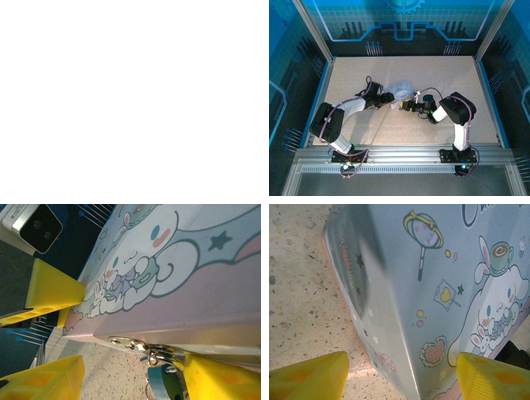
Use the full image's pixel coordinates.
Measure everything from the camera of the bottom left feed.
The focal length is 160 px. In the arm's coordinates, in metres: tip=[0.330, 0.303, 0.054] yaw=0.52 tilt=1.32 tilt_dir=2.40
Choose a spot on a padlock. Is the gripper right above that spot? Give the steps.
Padlock: at (164, 384)
Going straight down, the gripper lands at: (159, 371)
Gap right in the picture ≈ 0.000 m
Gap up in the picture ≈ -0.008 m
Picture right, in the arm's axes = (cos(yaw), sin(yaw)) = (cos(0.52), sin(0.52)) = (0.868, 0.497)
Picture up, in the arm's axes = (-sin(yaw), cos(yaw)) = (-0.497, 0.868)
Move = gap right × picture right + gap up × picture up = 0.000 × (0.868, 0.497) + (-0.008) × (-0.497, 0.868) = (0.004, -0.007) m
Goal = tip + move = (0.330, 0.303) + (0.004, -0.007) = (0.334, 0.296) m
Distance to move = √(0.004² + (-0.007)²) = 0.008 m
Lined up (within 0.02 m)? 0.008 < 0.02, so yes
